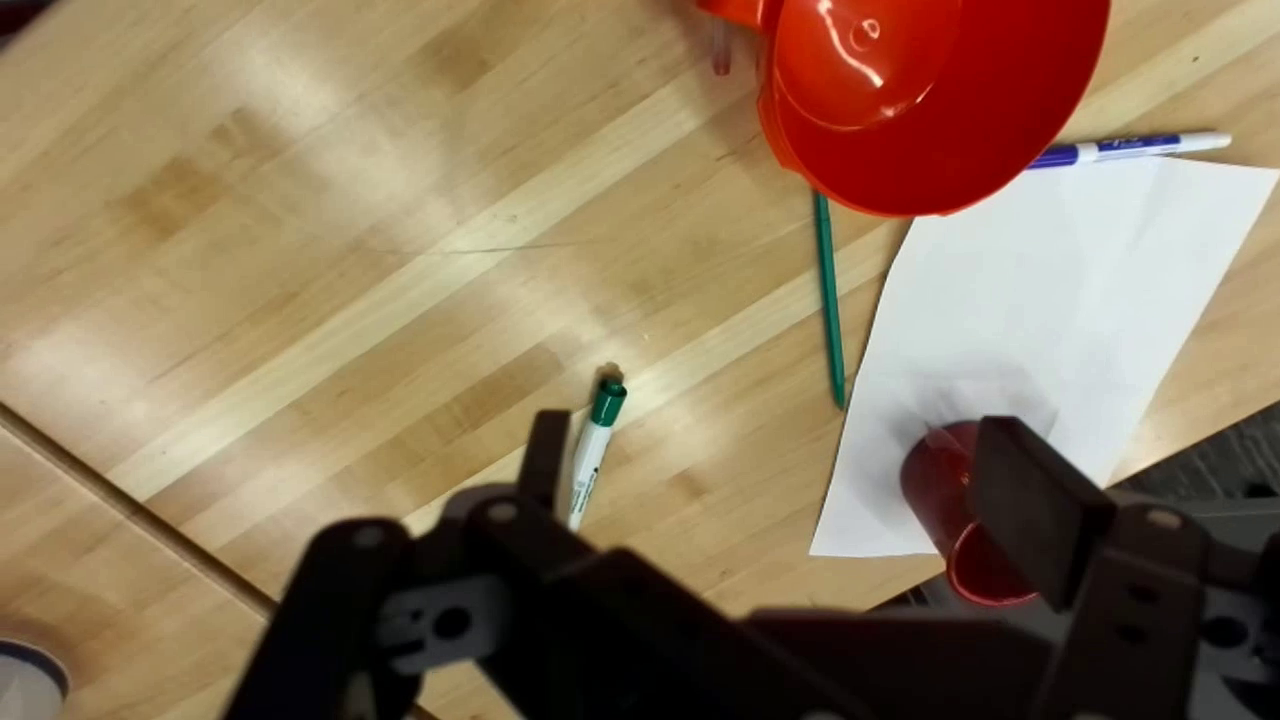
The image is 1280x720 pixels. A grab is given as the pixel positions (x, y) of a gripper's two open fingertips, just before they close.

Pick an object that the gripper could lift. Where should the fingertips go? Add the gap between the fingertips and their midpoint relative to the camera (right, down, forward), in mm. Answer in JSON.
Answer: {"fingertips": [[568, 422], [625, 434]], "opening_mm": 37, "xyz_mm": [-27, 41, 448]}

